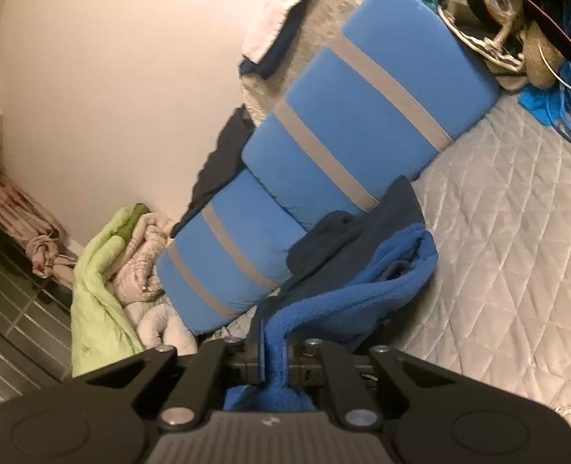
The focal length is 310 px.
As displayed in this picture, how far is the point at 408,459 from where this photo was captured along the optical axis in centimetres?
4.1

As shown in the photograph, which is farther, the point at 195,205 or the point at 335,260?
the point at 195,205

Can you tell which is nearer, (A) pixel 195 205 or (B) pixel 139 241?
(A) pixel 195 205

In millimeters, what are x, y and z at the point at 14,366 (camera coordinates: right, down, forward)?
(-1549, 746, 1181)

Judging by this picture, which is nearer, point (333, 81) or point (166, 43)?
point (333, 81)

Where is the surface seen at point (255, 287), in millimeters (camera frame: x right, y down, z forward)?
(-86, 158, 894)

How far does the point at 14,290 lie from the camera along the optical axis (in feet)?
4.867

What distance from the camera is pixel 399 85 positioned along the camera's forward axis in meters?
0.534

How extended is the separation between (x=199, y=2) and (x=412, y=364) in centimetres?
108.9

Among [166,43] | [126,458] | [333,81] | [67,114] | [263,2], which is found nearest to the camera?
[126,458]

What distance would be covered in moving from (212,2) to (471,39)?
763 mm

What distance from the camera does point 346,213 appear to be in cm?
69.1

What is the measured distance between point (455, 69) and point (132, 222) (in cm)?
122.4

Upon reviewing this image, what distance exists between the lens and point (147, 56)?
3.020ft

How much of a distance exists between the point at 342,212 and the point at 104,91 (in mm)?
1043

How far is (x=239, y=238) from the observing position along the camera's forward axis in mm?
846

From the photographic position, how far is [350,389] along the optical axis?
6.6 cm

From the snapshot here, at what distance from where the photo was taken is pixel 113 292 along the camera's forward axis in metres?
1.026

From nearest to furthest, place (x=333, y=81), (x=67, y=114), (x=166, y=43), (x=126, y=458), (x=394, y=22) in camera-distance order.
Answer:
(x=126, y=458) → (x=394, y=22) → (x=333, y=81) → (x=166, y=43) → (x=67, y=114)

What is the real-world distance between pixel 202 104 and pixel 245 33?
29.8 cm

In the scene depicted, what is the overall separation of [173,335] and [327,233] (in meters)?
0.629

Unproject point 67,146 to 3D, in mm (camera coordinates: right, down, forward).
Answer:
(-1034, -429, 1215)

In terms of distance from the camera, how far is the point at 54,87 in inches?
40.56
